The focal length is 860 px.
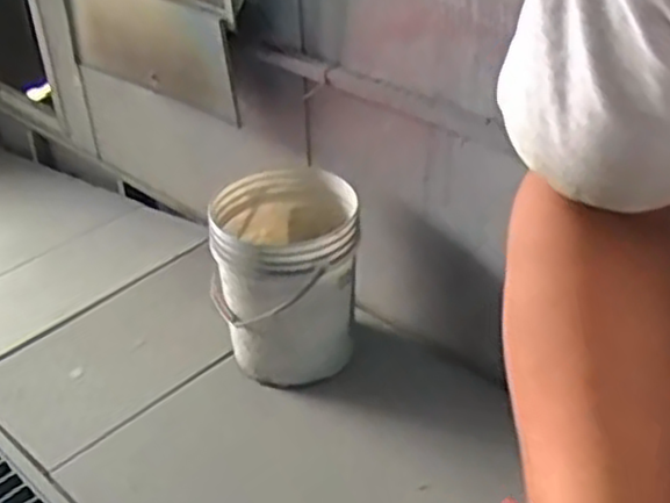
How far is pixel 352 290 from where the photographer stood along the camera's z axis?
5.972 feet

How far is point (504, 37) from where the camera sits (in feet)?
4.72

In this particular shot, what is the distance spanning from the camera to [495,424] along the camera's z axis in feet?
5.50

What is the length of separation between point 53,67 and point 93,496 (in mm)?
1700

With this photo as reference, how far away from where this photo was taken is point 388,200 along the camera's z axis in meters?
1.73

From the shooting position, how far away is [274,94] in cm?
184.3

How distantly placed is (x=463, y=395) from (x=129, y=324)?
30.65 inches

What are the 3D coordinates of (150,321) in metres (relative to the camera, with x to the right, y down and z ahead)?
(-0.431, 0.162, 1.989)

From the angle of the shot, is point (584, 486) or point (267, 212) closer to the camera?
point (584, 486)

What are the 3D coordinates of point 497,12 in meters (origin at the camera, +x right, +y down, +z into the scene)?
(0.262, -0.386, 1.423)

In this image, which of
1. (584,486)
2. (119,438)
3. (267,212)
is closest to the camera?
(584,486)

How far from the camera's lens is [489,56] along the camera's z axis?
4.809 ft

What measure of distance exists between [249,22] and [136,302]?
0.70 m

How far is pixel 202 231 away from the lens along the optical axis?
2301mm

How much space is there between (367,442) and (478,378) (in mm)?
276

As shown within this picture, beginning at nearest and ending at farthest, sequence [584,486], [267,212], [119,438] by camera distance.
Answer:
1. [584,486]
2. [119,438]
3. [267,212]

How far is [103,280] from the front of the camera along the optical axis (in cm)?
209.7

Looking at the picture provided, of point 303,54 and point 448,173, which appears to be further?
point 303,54

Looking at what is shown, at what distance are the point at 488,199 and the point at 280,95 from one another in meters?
0.54

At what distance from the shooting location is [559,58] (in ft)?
1.17

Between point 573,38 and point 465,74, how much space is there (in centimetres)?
120.1

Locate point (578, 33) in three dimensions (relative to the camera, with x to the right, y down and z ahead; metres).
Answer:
(0.091, -0.081, 0.330)

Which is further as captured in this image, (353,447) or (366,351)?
(366,351)
